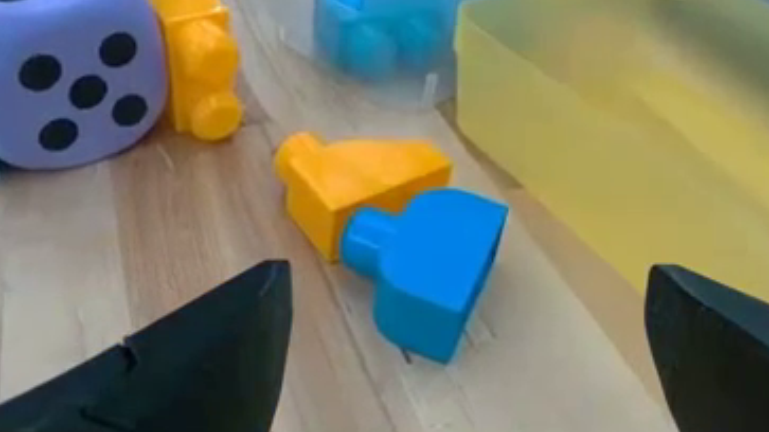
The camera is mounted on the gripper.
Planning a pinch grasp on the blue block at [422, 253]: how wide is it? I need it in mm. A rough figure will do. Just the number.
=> 58
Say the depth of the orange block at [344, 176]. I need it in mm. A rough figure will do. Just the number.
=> 289
